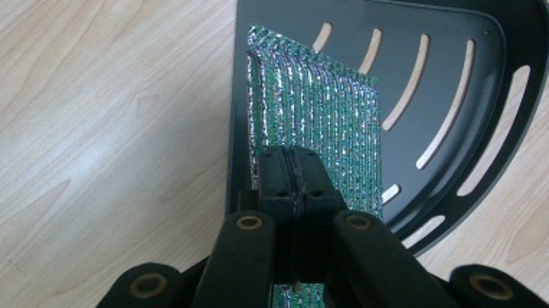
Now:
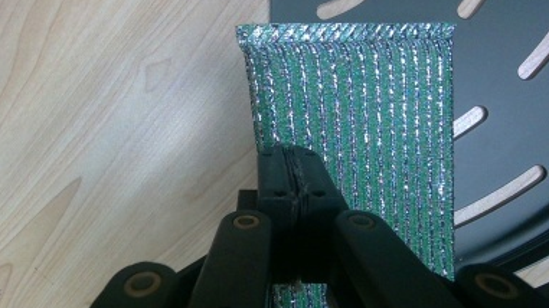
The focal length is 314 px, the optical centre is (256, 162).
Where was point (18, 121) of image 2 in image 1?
[18, 130]
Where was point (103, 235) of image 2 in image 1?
[83, 229]
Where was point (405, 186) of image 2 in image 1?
hidden
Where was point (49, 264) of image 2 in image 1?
[25, 256]
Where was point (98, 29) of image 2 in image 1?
[103, 67]
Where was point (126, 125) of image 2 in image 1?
[116, 140]
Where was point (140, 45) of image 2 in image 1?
[136, 83]
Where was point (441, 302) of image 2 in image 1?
on the gripper
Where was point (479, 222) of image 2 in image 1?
hidden
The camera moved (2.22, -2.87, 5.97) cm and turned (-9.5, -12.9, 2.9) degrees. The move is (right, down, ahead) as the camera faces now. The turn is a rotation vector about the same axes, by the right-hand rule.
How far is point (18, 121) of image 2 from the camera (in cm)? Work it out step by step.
Same point in image 1: (18, 130)
Lens distortion: small
Corrected for the turn = (18, 130) rotated by (9.5, 12.9, -2.9) degrees = (108, 93)
Parallax in x = 108 - 18 = 90 px
Pixels from centre = 108 - 256 = -148 px
Depth = (focal length * move right - pixels from centre * move ahead) / parallax = (314 * 2.22 - (-148) * 5.97) / 90 = (697.08 - (-883.56)) / 90 = 1580.64 / 90 = 17.6 cm
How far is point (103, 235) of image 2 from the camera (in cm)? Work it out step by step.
Same point in image 1: (83, 229)
Lens distortion: small
Corrected for the turn = (83, 229) rotated by (9.5, 12.9, -2.9) degrees = (171, 178)
Parallax in x = 171 - 103 = 68 px
Pixels from centre = 171 - 256 = -85 px
Depth = (focal length * move right - pixels from centre * move ahead) / parallax = (314 * 2.22 - (-85) * 5.97) / 68 = (697.08 - (-507.45)) / 68 = 1204.53 / 68 = 17.7 cm
